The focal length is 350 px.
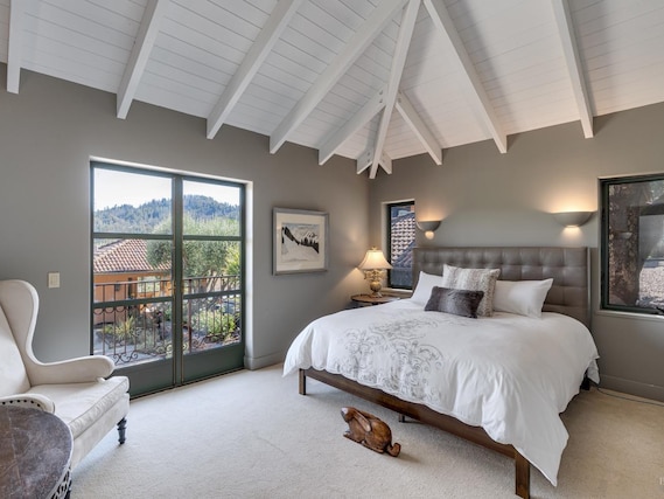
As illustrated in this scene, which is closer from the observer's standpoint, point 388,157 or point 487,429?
point 487,429

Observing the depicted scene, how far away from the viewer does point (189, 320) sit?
3.62 metres

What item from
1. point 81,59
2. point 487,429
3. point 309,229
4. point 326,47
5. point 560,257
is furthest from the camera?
point 309,229

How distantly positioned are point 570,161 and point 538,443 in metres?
2.96

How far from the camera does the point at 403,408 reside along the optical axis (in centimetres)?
257

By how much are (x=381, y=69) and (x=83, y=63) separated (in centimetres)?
260

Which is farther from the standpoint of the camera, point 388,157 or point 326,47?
point 388,157

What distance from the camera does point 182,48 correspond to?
2762mm

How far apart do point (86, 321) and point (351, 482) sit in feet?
7.99

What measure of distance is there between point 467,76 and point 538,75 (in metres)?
0.69

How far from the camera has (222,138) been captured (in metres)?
3.67

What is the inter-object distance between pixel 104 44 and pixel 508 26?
10.3ft

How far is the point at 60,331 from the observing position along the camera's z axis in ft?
8.95

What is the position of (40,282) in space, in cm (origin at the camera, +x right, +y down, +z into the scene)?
(-225, 25, 264)

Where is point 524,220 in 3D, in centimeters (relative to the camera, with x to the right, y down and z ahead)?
(217, -33, 397)

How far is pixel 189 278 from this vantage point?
3594mm

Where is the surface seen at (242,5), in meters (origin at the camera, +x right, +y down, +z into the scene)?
(-0.66, -1.78, 2.53)

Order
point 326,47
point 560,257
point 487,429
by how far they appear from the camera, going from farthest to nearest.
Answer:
point 560,257 > point 326,47 > point 487,429

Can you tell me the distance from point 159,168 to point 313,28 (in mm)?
1884

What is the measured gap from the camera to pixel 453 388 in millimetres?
2226

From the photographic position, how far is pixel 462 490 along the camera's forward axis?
2026 mm

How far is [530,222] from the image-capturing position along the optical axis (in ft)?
12.9

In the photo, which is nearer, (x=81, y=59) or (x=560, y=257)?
(x=81, y=59)
